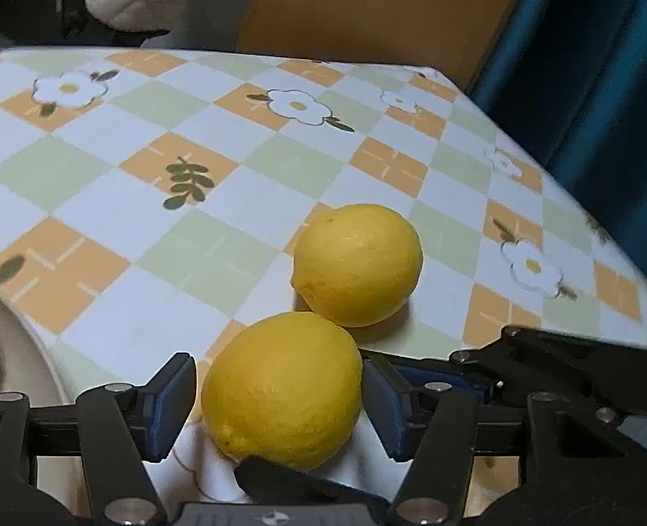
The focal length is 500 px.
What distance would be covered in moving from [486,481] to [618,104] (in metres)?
0.477

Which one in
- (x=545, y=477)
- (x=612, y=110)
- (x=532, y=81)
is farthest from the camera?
(x=532, y=81)

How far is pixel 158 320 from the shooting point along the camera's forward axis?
0.695ft

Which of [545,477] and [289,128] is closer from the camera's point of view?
[545,477]

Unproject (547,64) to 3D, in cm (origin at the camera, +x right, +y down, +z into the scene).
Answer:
(28.9, -24.6, 54.9)

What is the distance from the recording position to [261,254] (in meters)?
0.262

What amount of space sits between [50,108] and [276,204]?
170 mm

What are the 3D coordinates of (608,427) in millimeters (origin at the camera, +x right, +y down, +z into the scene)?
(55, 32, 80)

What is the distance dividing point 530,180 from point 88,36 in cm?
84.8

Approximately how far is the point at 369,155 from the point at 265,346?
0.792ft

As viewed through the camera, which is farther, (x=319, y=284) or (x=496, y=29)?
(x=496, y=29)

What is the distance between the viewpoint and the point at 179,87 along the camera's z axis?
35.6 cm

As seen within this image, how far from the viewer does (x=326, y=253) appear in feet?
0.703

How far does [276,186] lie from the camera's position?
307 millimetres

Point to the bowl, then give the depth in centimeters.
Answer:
[22, 330], 15.5 centimeters

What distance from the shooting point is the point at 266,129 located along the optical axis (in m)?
0.350

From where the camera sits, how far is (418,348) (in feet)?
0.831

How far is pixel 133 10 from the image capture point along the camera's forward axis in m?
0.645
